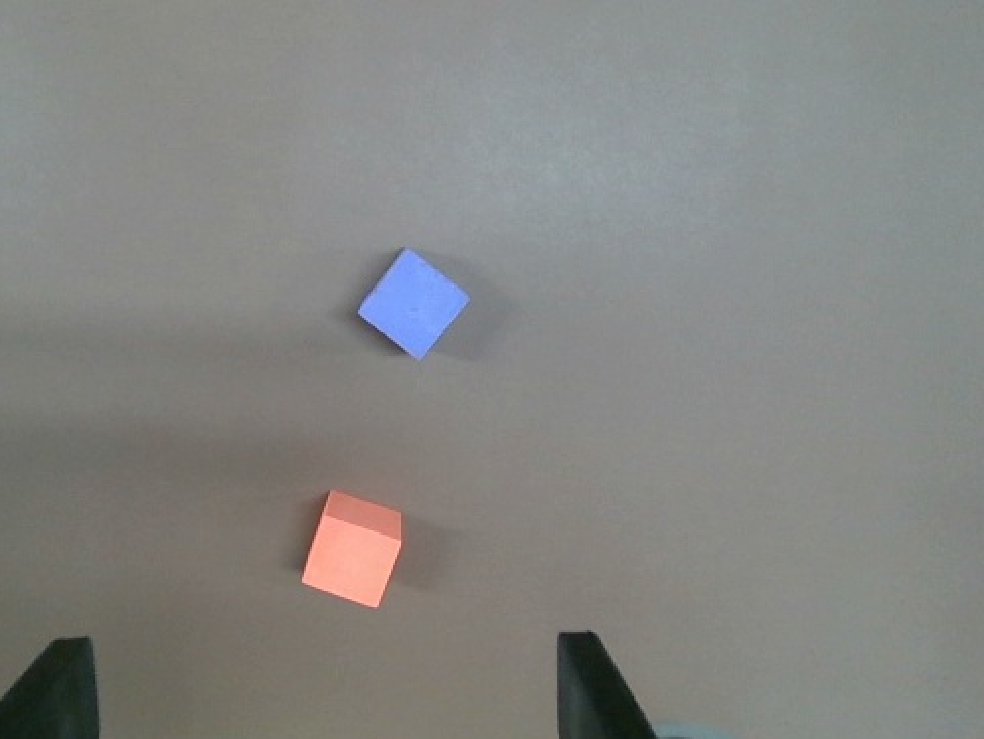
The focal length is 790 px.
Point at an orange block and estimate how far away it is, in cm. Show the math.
Position in the image: (351, 549)
Edge pixels: (339, 596), (369, 503)
Span in pixels = √((369 − 339)² + (596 − 503)²) = 98 px
Actual span ≈ 7.5 cm
Distance = focal length × actual span / span in pixels = 790 × 7.5 / 98 = 60.5 cm
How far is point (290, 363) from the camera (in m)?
0.634
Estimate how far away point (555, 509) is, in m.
0.647
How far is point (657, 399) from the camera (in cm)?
62.8
